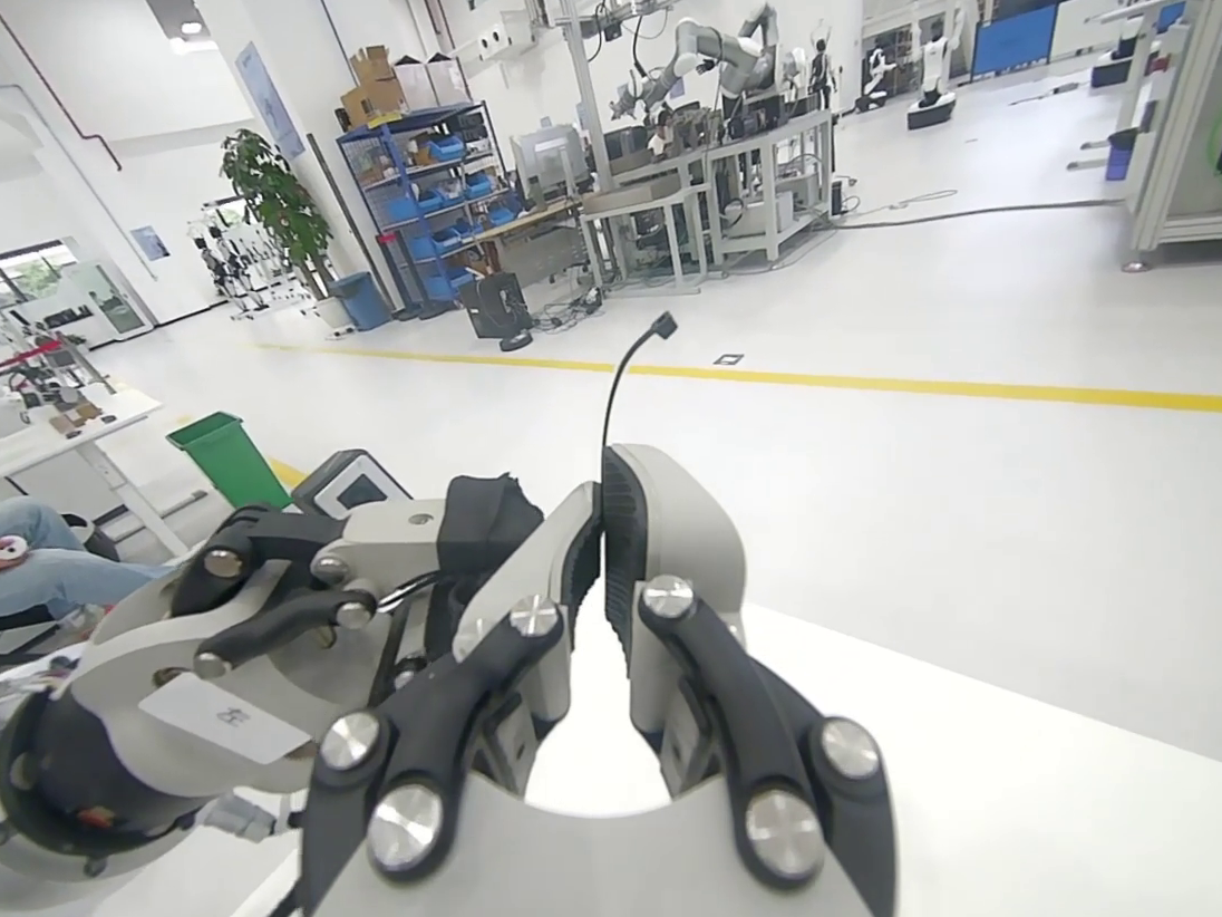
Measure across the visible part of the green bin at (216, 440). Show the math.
Real span ≈ 24.2 cm
Edge pixels: (214, 483), (252, 444)
Span in pixels = √((252 - 214)² + (483 - 444)²) = 54 px
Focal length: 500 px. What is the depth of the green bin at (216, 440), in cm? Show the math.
Depth = focal length · real span / span in pixels = 500 · 24.2 / 54 = 224.1 cm
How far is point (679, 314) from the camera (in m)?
3.147
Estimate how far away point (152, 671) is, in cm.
12.5
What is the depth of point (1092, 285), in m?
2.085
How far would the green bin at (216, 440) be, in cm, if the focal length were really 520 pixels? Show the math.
Depth = focal length · real span / span in pixels = 520 · 24.2 / 54 = 233.0 cm
